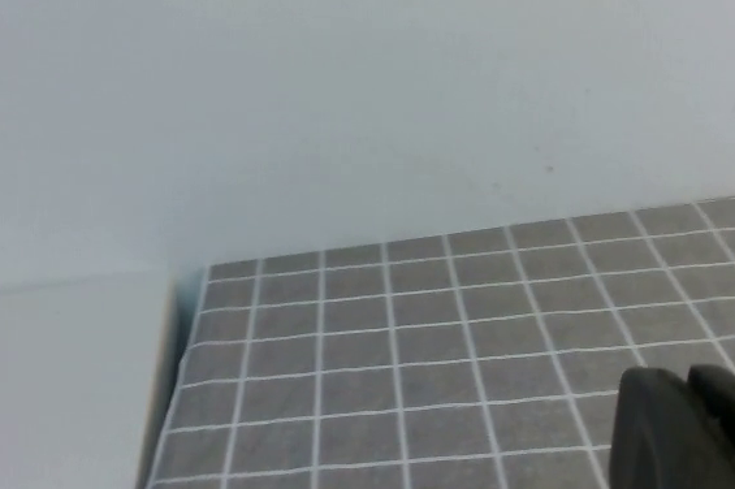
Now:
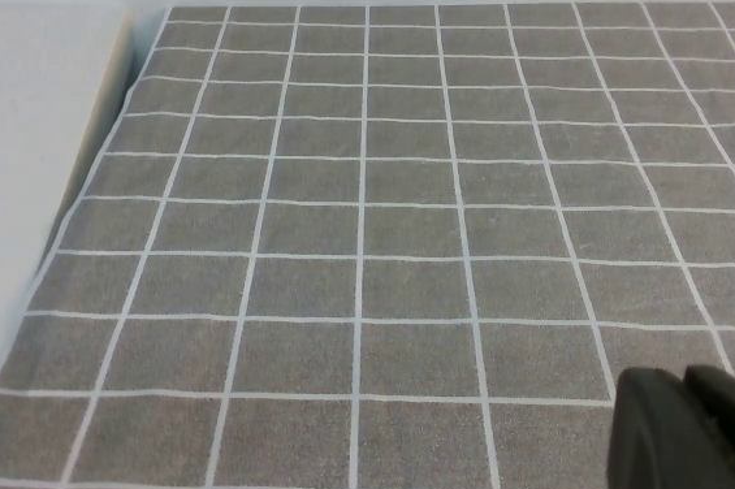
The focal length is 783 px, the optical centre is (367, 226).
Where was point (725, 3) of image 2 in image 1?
[708, 202]
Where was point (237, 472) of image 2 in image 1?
out of view
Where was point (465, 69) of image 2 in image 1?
[479, 300]
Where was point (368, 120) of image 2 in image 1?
[399, 366]
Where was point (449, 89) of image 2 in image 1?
[467, 323]
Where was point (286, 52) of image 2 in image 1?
[317, 301]
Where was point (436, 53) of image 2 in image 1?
[451, 286]
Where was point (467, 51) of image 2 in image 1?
[479, 280]
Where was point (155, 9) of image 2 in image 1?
[195, 268]
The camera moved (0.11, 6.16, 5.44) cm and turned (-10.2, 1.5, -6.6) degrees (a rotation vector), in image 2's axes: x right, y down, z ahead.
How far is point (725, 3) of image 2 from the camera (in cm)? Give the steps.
Match in image 1: (708, 202)
Lens distortion: small
With the camera's turn undone = (708, 202) rotated by (10.2, -1.5, 6.6) degrees = (698, 100)
Disparity in y = 100 - 3 = 97 px
Pixels from centre = 100 - 226 = -126 px
Depth = (focal length * move down - pixels from centre * move ahead) / disparity = (783 * 6.16 - (-126) * 5.44) / 97 = (4823.28 - (-685.44)) / 97 = 5508.72 / 97 = 56.8 cm
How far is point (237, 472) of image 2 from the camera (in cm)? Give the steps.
Match in image 1: out of view, so can't triangulate
Estimated depth ~ 27.2 cm
